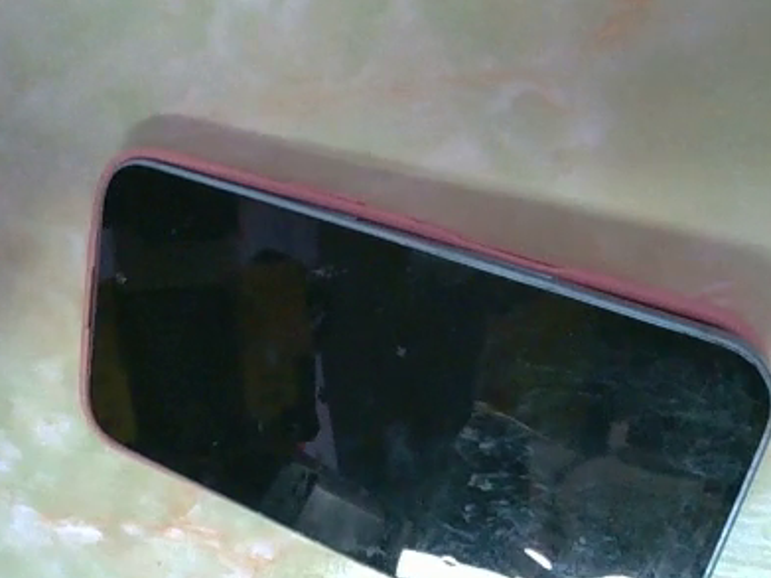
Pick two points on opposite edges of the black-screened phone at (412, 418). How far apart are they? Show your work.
Physical span ≈ 14.9 cm
Opposite edges: (86, 319), (737, 517)
Span in pixels = √((737 − 86)² + (517 − 319)²) = 680 px
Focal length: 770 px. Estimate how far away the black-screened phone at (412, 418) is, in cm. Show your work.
Distance from the camera = focal length × physical span / span in pixels = 770 × 14.9 / 680 = 16.9 cm
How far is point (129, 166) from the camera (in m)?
0.17
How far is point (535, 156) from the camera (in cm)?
14.9
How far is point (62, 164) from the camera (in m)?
0.20
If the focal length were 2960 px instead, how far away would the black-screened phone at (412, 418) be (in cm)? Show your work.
Distance from the camera = focal length × physical span / span in pixels = 2960 × 14.9 / 680 = 64.9 cm
